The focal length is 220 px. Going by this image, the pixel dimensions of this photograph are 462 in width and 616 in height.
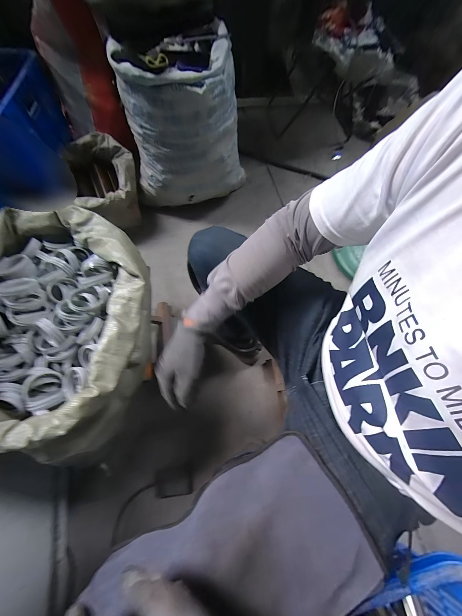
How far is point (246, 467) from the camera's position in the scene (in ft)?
1.150

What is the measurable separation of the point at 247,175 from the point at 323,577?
1.358 m

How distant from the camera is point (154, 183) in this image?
956 millimetres

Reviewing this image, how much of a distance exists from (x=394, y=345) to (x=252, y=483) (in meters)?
0.278

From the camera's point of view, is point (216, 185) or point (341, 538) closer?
point (341, 538)

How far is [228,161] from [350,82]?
2.300 feet

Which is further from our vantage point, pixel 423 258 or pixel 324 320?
pixel 324 320

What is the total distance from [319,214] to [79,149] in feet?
3.969

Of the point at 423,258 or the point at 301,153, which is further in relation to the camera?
the point at 301,153

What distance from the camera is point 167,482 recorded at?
2.272 feet

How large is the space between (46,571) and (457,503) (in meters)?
0.808

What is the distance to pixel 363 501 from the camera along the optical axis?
0.301m

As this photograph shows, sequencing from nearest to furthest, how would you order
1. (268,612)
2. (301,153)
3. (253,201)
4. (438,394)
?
1. (438,394)
2. (268,612)
3. (253,201)
4. (301,153)

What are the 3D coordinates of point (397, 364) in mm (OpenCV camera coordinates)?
(168, 57, 227)

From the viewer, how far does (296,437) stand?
367 millimetres

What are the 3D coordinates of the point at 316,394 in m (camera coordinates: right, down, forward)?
(0.141, 0.142, 0.369)

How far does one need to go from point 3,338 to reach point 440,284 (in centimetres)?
65.5

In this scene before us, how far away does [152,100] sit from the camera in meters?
0.720

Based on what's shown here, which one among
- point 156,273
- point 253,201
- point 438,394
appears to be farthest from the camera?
point 253,201

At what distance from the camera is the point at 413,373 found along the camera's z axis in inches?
8.26

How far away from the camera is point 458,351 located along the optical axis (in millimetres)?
177

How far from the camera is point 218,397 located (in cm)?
79.0

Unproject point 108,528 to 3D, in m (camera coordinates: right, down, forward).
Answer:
(-0.354, 0.637, 0.647)
